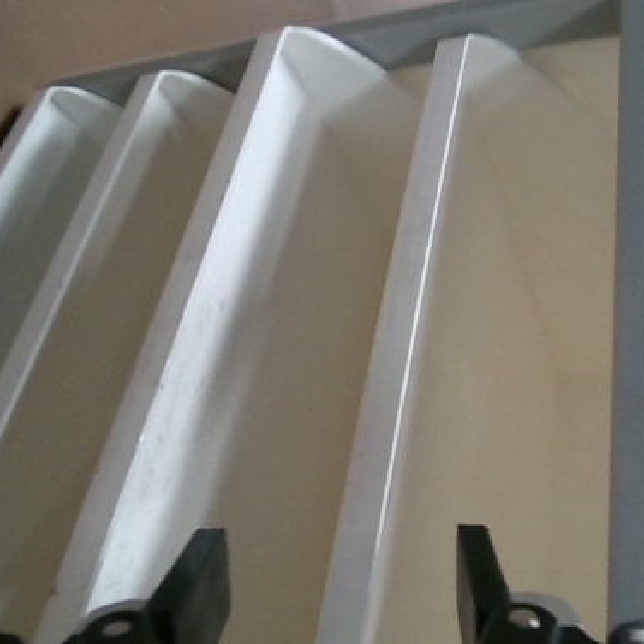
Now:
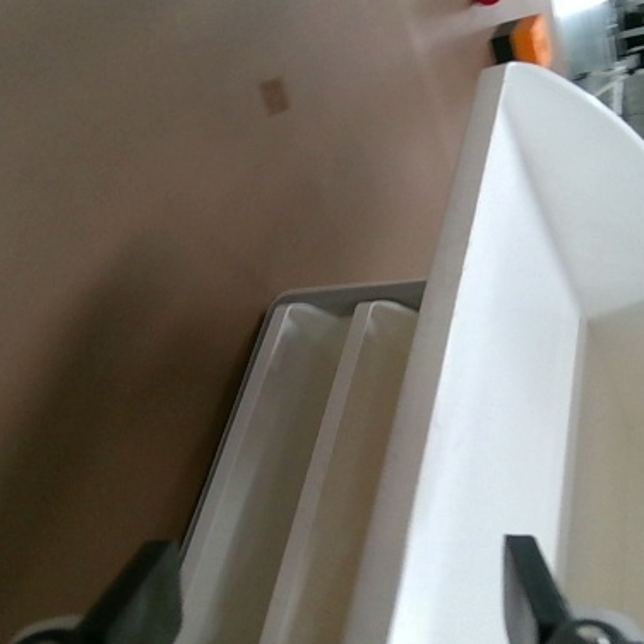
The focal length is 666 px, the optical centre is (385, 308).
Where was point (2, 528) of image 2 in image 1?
out of view
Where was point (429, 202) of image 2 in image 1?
hidden
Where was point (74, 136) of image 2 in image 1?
out of view
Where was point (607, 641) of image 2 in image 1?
on the gripper
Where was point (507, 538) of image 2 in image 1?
on the gripper
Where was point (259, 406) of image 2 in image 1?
out of view
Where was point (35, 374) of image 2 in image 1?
out of view
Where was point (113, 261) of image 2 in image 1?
out of view
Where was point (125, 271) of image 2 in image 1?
out of view
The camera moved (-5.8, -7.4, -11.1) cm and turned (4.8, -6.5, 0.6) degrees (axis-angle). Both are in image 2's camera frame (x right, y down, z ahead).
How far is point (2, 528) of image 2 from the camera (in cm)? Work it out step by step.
Same point in image 1: out of view, so can't triangulate
Estimated depth: about 29.2 cm
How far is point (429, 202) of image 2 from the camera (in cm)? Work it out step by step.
Same point in image 1: hidden, so can't triangulate
Estimated depth: about 74.4 cm
